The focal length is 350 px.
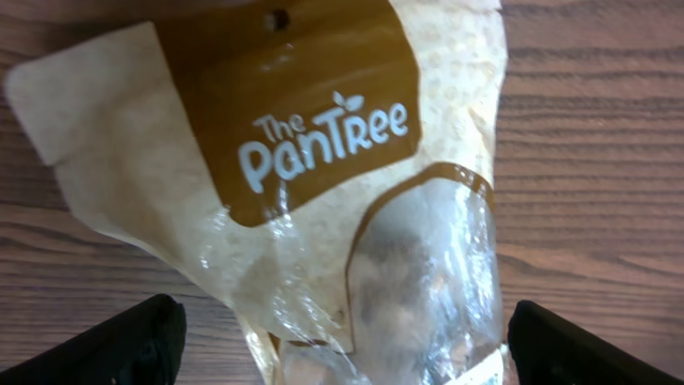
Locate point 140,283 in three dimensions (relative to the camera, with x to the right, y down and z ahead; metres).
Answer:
(-0.082, 0.037, 0.140)

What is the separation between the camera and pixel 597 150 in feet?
0.521

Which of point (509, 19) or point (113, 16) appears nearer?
point (113, 16)

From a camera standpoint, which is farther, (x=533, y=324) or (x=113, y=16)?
(x=113, y=16)

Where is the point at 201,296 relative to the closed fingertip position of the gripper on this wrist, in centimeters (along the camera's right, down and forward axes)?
(-5.9, 1.0, 5.2)

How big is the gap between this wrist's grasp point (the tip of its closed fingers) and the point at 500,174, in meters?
0.101

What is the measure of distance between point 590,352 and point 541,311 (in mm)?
18

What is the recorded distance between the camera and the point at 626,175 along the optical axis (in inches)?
6.59

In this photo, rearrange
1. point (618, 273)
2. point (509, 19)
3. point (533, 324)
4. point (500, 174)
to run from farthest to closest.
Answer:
point (618, 273) > point (500, 174) > point (509, 19) > point (533, 324)

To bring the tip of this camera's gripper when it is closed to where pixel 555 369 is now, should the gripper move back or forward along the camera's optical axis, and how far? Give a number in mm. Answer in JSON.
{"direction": "back", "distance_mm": 18}

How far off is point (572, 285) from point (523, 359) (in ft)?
0.409

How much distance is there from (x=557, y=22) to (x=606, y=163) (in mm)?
72

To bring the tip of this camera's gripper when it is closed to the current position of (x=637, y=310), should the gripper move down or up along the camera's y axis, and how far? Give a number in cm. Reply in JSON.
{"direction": "down", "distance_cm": 3.6}

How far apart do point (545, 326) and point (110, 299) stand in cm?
15.4

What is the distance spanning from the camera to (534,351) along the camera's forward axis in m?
0.084

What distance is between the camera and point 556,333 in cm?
7.6

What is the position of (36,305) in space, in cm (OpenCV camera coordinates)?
(-12.0, 4.4, 13.5)

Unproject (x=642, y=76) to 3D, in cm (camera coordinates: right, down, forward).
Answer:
(13.0, -5.1, 14.9)

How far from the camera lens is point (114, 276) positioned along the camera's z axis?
137 millimetres

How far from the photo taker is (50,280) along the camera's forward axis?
13.2cm

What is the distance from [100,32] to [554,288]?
22.8cm

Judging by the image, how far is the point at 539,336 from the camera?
82 millimetres

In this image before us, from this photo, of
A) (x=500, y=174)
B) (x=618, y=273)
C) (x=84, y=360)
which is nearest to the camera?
(x=84, y=360)

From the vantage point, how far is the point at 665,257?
193mm

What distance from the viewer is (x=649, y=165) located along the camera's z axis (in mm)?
167
